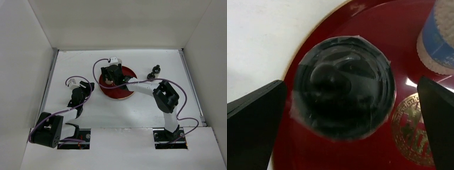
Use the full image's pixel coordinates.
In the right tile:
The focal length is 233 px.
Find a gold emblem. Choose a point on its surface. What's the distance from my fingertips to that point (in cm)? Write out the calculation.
Where the fingertips would meet: at (351, 84), depth ≈ 14.9 cm
Gold emblem: at (414, 128), depth ≈ 23.2 cm
Forward = object depth − fingertip depth = 23.2 − 14.9 = 8.3 cm
Right of the fingertips ≈ 6.0 cm
Down from the fingertips ≈ 5.5 cm
Distance = √(forward² + right² + down²) = √(8.3² + 6.0² + 5.5²) = 11.6 cm
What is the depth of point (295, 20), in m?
0.274
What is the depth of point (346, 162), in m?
0.231
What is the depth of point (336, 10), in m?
0.243
